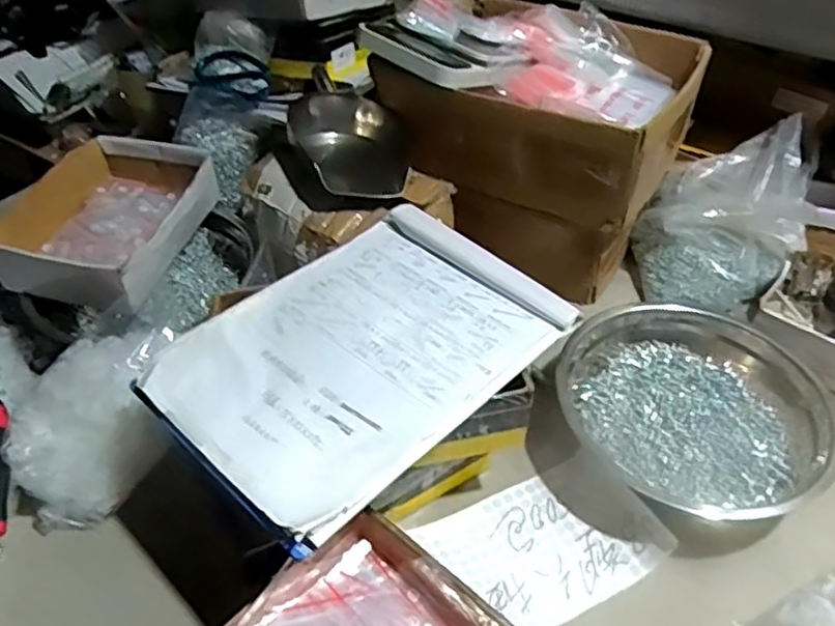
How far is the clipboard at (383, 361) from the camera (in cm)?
55.3
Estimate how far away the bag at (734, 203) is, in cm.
81.3
